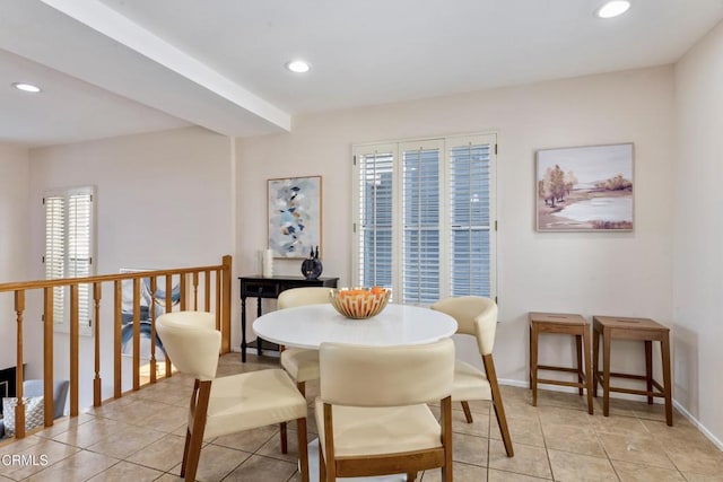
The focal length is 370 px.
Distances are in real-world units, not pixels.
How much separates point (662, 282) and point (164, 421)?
12.1ft

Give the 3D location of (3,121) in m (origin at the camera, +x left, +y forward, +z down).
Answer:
(3.95, 4.04, -1.32)

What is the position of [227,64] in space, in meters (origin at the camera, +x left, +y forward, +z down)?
(0.98, 2.69, -1.30)

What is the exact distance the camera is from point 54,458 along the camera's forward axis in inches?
79.8

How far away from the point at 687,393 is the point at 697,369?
23 centimetres

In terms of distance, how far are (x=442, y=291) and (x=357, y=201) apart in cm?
116

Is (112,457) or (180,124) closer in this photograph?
(112,457)

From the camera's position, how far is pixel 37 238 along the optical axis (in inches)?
204

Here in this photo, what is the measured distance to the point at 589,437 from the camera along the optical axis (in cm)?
223

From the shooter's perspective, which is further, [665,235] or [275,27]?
[665,235]

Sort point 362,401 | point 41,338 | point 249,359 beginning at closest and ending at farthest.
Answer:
point 362,401
point 249,359
point 41,338

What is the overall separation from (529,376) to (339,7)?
301cm

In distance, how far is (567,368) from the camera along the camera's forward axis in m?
2.87

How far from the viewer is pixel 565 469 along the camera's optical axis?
6.30 ft

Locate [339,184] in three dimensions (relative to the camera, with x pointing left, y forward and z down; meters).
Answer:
(0.22, 3.61, -0.56)

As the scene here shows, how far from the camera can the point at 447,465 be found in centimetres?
132

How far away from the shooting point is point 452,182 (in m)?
3.19

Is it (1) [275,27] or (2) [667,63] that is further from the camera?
(2) [667,63]

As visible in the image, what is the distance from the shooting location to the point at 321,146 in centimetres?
369

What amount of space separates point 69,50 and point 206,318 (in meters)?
1.76

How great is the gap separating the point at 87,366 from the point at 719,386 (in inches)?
248

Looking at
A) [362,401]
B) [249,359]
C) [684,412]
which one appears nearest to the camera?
[362,401]

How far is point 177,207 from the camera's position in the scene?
427 cm
